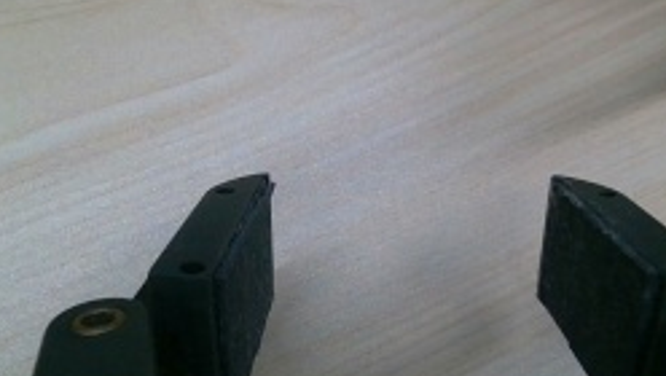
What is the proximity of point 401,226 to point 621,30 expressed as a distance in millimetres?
82

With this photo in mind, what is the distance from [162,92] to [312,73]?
0.034m

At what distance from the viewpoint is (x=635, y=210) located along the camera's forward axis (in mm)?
85

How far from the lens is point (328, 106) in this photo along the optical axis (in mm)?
135

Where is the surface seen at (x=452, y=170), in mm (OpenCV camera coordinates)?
(27, -4, 130)

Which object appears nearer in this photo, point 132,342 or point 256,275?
point 132,342

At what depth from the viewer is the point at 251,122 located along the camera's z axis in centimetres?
13.3

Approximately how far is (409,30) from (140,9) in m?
0.065

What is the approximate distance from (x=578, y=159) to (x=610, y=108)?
0.018 m

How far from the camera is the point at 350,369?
111 mm

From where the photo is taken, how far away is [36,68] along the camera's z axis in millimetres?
136

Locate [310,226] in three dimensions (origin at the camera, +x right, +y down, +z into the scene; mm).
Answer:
(-5, 8, 123)

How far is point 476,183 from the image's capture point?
0.129 meters

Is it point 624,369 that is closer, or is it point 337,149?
point 624,369

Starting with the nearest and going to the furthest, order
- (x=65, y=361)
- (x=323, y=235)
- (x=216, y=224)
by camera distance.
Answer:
(x=65, y=361) < (x=216, y=224) < (x=323, y=235)

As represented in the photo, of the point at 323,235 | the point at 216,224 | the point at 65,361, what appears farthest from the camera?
the point at 323,235

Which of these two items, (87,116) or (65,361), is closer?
(65,361)

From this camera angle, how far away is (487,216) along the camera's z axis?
0.411 ft

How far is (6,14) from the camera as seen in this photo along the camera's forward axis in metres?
0.142

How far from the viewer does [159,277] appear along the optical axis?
0.074 meters

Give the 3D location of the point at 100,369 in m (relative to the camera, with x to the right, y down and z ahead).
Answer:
(-0.025, 0.020, 0.063)

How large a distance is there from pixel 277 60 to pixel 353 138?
2.7 centimetres

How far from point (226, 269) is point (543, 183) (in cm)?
8.2
